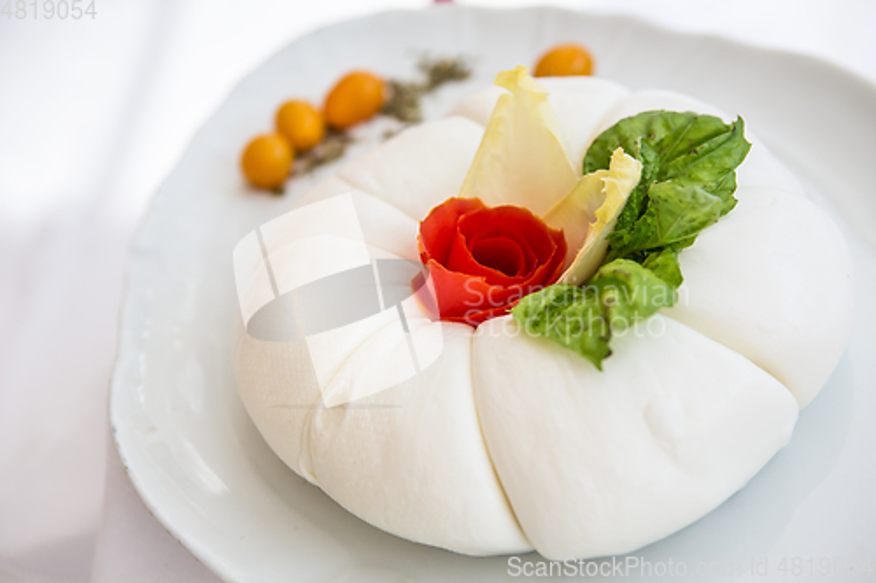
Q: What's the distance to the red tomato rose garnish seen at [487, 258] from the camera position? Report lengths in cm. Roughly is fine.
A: The camera is 29 centimeters from the red tomato rose garnish seen at [487, 258].
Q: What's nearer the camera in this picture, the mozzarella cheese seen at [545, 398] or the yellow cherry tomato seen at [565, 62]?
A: Closer: the mozzarella cheese
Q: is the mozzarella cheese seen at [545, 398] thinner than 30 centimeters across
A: Yep.
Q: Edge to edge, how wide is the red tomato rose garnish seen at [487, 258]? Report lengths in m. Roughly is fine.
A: I'd estimate 0.04 meters.
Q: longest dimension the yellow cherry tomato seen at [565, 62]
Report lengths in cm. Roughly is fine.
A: close to 2 centimeters
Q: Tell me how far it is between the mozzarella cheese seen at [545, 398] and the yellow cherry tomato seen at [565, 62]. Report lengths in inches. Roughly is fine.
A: Around 8 inches.
